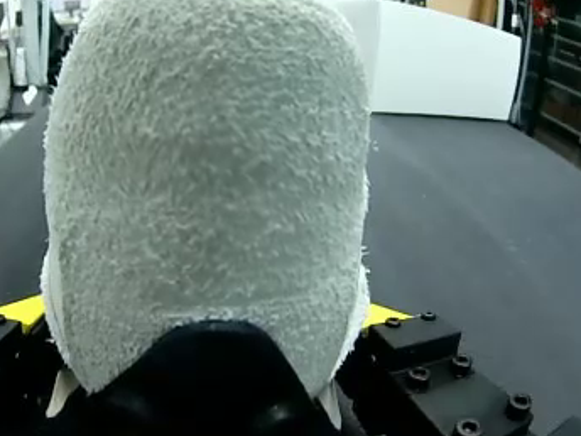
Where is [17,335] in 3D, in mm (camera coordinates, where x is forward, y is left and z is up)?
(63, 61, -31)

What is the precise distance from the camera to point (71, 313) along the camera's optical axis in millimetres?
57

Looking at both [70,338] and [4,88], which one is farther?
[4,88]

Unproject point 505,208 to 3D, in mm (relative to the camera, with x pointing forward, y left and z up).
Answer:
(255, -179, 1)

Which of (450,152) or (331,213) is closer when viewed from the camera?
(331,213)

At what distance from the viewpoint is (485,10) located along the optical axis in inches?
99.38

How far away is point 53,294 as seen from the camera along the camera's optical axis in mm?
58

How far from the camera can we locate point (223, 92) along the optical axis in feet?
0.17

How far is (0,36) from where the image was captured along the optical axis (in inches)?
56.79

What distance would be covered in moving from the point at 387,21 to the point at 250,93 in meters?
0.40

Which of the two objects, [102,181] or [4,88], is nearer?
[102,181]

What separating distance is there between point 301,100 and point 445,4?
3772 millimetres

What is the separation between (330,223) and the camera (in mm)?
65

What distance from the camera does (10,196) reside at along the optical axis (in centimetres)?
18.0

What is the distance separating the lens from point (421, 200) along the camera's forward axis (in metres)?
0.25

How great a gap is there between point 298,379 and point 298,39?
6.2 cm

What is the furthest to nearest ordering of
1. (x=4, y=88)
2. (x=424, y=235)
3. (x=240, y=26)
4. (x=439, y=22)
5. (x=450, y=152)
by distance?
(x=4, y=88) > (x=439, y=22) > (x=450, y=152) > (x=424, y=235) > (x=240, y=26)

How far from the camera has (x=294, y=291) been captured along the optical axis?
2.55 inches

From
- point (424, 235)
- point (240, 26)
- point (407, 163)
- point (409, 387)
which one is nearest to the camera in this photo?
point (240, 26)

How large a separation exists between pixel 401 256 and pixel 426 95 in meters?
0.34

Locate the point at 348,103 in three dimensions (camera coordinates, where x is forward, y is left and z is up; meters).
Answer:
(0.062, -0.011, 0.020)

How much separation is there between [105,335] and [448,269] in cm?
17.7

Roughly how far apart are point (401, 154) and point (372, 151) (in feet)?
0.10
